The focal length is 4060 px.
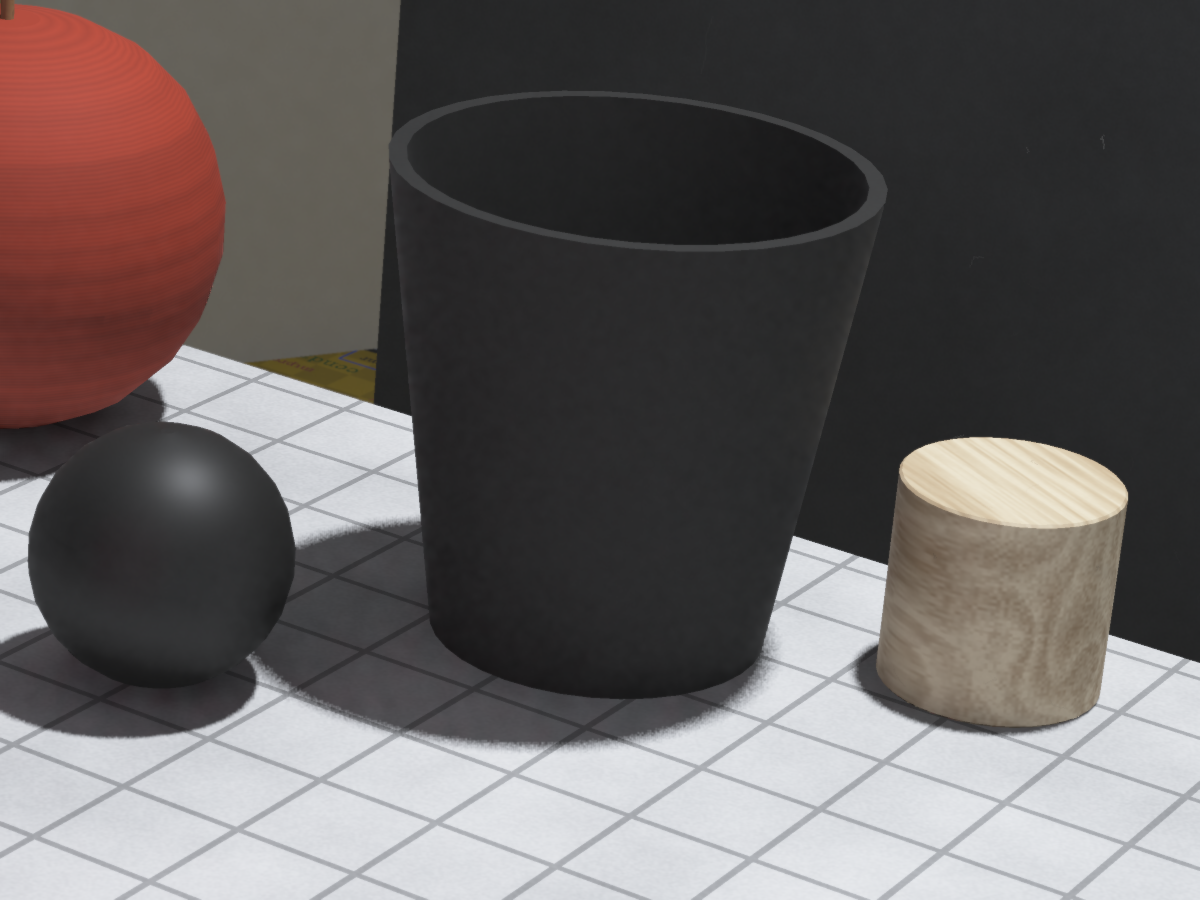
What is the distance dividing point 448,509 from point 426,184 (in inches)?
2.19

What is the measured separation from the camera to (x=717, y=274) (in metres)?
0.628

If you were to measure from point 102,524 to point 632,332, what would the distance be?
0.088 metres

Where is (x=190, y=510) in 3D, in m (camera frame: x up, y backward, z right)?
(-0.009, -0.633, -0.064)

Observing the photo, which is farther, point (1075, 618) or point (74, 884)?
point (1075, 618)

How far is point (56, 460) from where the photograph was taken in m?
0.740

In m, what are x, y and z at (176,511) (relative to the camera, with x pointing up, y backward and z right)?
(-0.010, -0.633, -0.066)

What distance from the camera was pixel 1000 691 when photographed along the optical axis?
666 millimetres

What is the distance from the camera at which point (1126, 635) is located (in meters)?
1.037

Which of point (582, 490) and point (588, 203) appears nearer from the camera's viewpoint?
point (582, 490)

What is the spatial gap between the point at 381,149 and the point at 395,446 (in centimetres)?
258.0

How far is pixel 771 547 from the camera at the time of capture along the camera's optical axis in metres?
0.668

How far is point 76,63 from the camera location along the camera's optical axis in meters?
0.723

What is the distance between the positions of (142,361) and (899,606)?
152 millimetres

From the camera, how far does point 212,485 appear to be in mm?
637

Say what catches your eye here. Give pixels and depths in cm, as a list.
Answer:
- ball (161,554): 63.1 cm

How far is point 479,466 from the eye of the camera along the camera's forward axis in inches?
25.72

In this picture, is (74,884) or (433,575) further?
(433,575)
